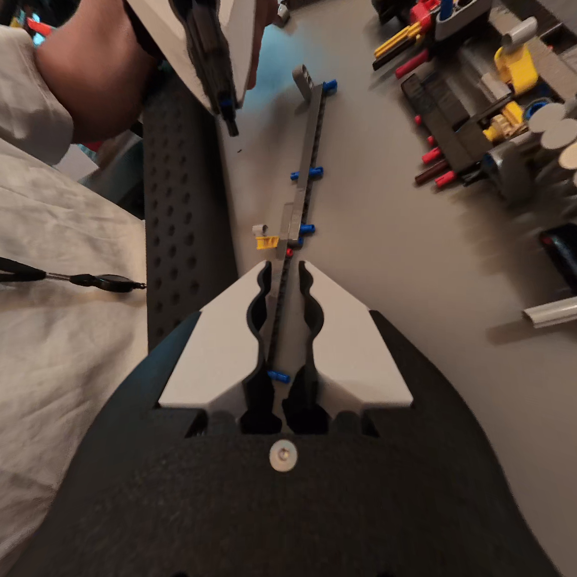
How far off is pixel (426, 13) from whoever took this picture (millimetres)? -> Depth: 115 millimetres.
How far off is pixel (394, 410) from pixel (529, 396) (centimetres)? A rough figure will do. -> ~8 centimetres
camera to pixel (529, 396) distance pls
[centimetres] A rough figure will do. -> Pixel (529, 396) sits about 9 centimetres away.
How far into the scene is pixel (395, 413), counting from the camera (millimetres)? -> About 61 millimetres from the camera.
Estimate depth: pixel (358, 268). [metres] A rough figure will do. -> That's 0.14 metres.
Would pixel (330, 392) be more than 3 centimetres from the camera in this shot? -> Yes
